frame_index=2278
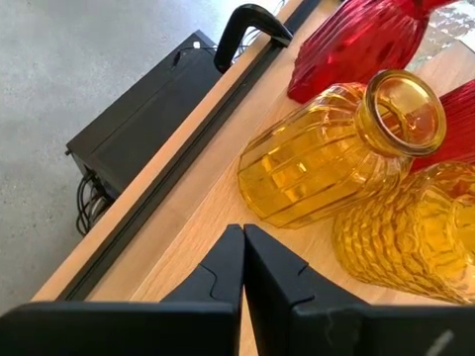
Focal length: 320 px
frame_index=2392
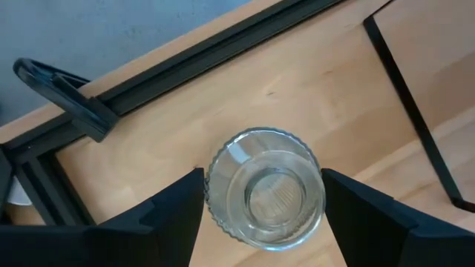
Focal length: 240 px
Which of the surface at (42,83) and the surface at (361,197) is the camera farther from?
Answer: The surface at (42,83)
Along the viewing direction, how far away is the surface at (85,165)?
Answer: 195 millimeters
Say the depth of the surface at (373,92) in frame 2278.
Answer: 124 millimeters
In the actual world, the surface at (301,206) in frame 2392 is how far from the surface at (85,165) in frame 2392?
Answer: 183 millimeters
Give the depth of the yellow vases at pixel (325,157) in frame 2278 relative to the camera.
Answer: 145 millimeters
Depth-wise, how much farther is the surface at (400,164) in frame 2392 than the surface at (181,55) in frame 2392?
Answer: 36 millimeters
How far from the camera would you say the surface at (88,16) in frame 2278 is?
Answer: 1246 millimeters
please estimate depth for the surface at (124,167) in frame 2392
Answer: 199 millimeters
